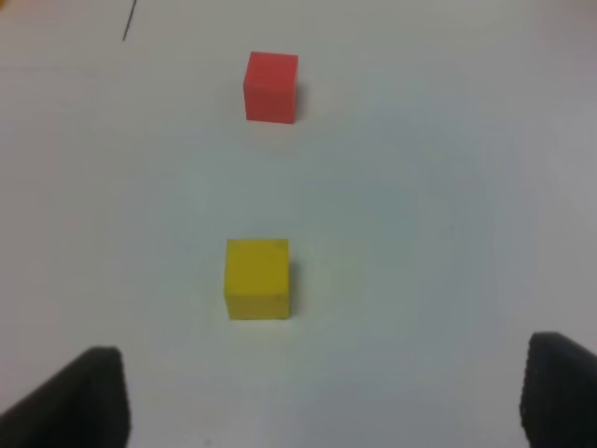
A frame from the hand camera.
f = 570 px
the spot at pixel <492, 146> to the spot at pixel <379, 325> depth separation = 3.9 inches.
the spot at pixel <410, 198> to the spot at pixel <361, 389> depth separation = 3.5 inches.
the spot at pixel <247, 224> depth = 16.6 inches.
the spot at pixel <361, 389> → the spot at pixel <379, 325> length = 1.8 inches.
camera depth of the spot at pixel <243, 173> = 17.8 inches.
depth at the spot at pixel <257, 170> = 17.9 inches.
